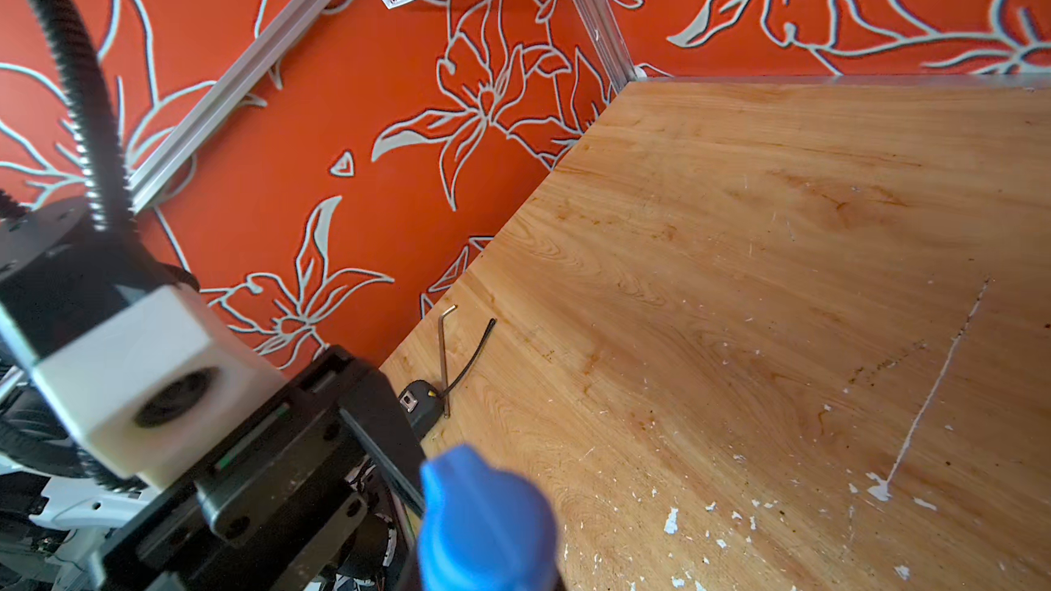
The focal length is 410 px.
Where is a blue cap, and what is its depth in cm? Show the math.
Location: (487, 540)
Edges: (417, 548), (555, 548)
Size in pixels = 555 - 417 = 138 px
Real size ≈ 2.5 cm
Distance from the camera = focal length * real size / size in pixels = 410 * 2.5 / 138 = 7.4 cm
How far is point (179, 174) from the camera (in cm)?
54.6
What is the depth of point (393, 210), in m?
0.696
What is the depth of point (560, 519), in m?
0.398
